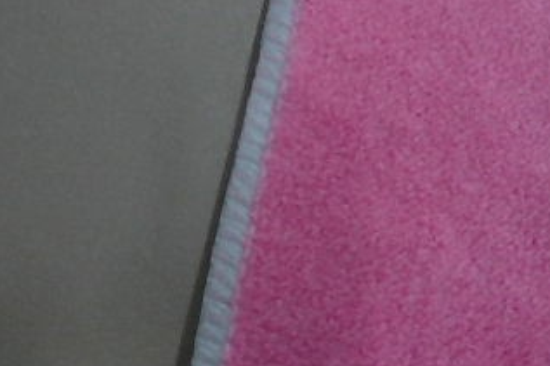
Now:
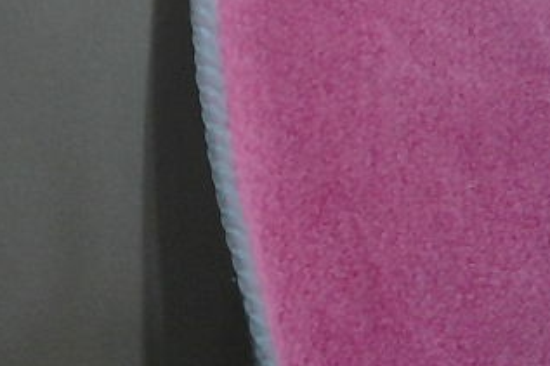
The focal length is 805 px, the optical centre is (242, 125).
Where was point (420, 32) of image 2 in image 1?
[483, 234]
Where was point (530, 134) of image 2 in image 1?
out of view
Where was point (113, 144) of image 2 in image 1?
[149, 299]
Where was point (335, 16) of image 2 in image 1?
[398, 203]
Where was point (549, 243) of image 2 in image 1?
out of view
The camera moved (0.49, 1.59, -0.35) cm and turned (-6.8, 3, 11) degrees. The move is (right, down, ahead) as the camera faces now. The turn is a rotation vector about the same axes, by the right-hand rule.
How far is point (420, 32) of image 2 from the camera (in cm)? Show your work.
In image 1: (483, 234)
Lens distortion: small
Without the rotation = (483, 234) rotated by (6.8, -3, -11) degrees = (444, 95)
Parallax in y = 95 - 32 = 63 px
Pixels from centre = 95 - 125 = -30 px
Depth = (focal length * move down - pixels from centre * move ahead) / parallax = (805 * 1.59 - (-30) * (-0.35)) / 63 = (1279.95 - 10.5) / 63 = 1269.45 / 63 = 20.2 cm
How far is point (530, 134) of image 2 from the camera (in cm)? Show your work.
In image 1: out of view, so can't triangulate
Depth ~ 21.0 cm
